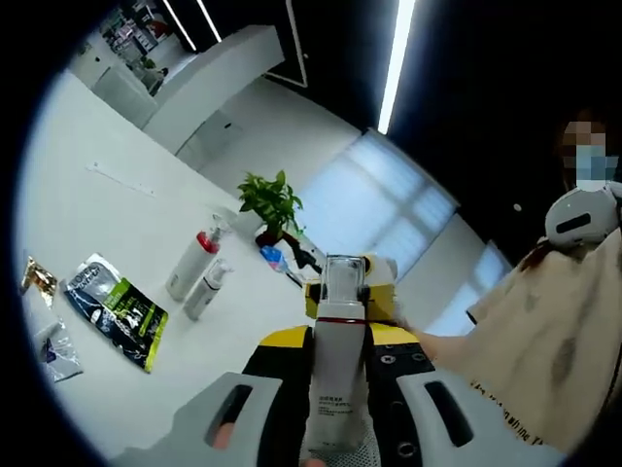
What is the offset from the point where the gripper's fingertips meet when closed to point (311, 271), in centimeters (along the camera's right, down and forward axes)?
(-12.3, 16.2, 118.7)

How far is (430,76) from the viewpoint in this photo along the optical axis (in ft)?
4.530

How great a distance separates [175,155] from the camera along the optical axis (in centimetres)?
250.1

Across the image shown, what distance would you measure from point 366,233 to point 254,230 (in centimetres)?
152.8

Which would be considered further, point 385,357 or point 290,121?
point 290,121

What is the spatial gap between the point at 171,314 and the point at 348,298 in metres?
0.304

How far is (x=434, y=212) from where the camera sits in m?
2.353

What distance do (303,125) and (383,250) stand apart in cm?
197.1

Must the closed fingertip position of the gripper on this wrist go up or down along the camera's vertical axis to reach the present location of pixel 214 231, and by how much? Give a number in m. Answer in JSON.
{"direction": "up", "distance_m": 0.063}

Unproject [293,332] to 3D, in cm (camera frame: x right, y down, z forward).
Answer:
(-1.9, 4.9, 9.9)

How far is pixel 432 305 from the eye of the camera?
2.153 metres

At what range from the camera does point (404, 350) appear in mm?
78

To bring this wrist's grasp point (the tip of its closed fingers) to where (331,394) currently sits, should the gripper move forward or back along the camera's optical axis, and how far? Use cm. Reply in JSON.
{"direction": "back", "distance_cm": 3.4}

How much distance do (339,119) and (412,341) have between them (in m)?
3.019

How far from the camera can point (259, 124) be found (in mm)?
2533

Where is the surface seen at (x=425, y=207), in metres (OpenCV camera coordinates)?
(1.176, -0.389, 2.364)

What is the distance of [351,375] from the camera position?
0.306 feet

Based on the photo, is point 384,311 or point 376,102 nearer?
point 384,311

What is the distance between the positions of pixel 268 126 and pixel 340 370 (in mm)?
3079

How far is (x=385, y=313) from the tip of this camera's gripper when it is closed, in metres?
0.133

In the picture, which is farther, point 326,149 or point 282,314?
point 326,149

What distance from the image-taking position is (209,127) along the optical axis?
2533 millimetres

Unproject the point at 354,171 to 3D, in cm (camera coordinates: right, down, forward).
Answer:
(28.6, -82.8, 243.7)

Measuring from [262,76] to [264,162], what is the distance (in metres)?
2.026

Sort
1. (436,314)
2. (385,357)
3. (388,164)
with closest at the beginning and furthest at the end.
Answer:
1. (385,357)
2. (436,314)
3. (388,164)

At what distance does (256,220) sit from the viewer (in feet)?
3.294

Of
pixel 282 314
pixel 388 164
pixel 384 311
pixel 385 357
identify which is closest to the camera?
pixel 385 357
